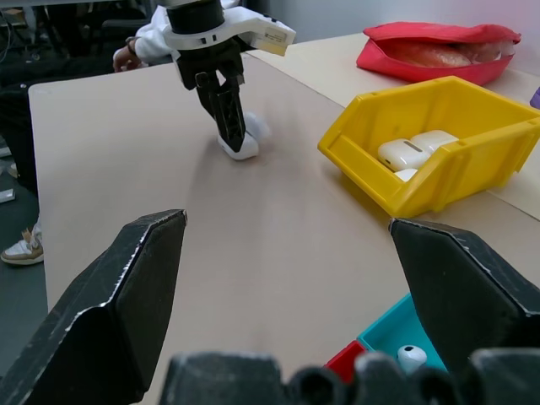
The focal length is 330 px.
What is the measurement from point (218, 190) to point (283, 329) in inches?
6.19

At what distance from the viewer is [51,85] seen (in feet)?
1.79

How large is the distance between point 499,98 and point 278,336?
1.021 feet

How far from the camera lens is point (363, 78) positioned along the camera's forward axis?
1.854ft

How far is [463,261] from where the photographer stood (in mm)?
68

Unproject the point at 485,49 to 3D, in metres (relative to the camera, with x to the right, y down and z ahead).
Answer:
(0.341, -0.237, 0.512)

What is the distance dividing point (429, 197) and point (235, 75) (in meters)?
0.20

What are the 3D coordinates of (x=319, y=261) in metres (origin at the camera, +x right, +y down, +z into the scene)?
(0.041, 0.045, 0.256)

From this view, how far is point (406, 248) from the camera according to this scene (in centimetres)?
9.4

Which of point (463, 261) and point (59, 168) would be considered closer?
point (463, 261)

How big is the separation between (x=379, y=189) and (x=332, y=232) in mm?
52

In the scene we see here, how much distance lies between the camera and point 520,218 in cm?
29.3

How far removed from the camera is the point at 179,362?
0.156 feet

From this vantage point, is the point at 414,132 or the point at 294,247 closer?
the point at 294,247

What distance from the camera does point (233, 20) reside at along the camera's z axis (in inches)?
11.33

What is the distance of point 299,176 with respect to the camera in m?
0.34

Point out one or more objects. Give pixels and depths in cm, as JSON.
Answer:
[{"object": "case", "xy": [244, 147], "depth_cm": 35.2}]

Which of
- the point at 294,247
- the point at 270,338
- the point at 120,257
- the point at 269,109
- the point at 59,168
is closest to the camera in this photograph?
the point at 120,257
